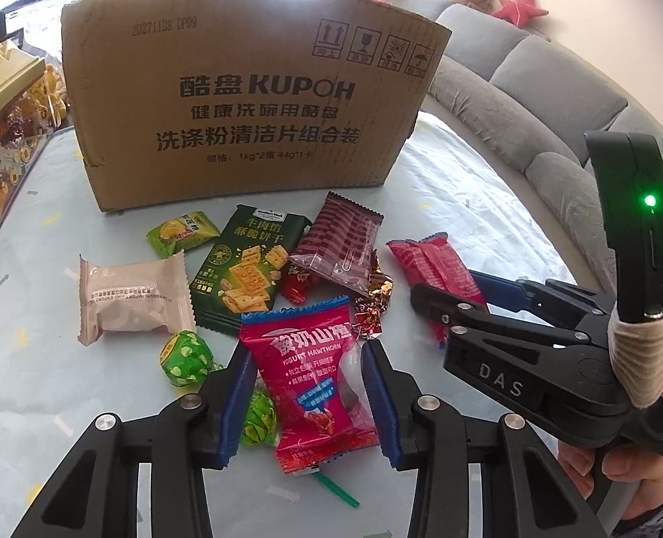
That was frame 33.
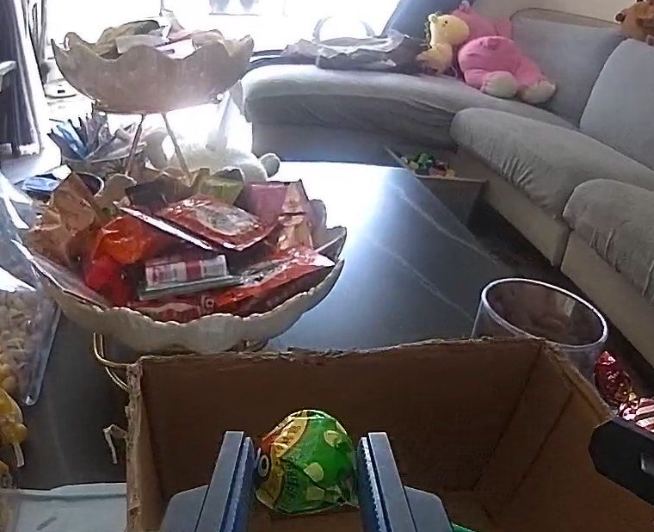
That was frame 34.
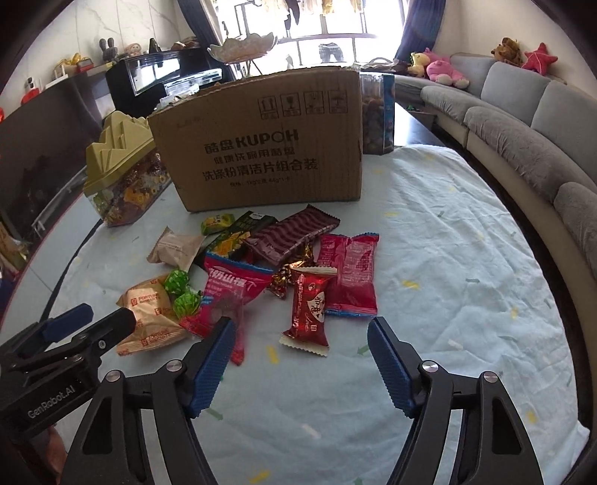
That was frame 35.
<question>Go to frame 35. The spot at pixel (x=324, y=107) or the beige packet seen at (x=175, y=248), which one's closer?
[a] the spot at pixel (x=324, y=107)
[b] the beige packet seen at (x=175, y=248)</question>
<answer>a</answer>
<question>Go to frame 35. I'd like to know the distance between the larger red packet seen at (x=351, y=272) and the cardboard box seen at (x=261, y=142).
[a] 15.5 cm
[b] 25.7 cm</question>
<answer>a</answer>
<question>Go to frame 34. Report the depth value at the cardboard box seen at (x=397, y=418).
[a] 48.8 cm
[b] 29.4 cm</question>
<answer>b</answer>
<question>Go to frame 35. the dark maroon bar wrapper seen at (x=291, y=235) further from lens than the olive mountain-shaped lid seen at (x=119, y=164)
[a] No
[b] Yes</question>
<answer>a</answer>
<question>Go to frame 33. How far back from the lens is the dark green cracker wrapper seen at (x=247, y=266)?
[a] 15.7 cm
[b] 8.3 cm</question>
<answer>a</answer>
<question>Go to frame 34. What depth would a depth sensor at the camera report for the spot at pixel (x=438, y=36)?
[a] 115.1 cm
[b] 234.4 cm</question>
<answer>b</answer>
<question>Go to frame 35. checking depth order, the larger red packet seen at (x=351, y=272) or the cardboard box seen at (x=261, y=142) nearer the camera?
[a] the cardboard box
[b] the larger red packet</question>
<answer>b</answer>
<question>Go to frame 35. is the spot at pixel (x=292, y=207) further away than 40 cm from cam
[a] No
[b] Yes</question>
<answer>a</answer>
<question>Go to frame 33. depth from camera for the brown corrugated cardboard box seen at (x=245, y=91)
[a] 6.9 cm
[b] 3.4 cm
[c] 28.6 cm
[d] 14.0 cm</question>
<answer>d</answer>
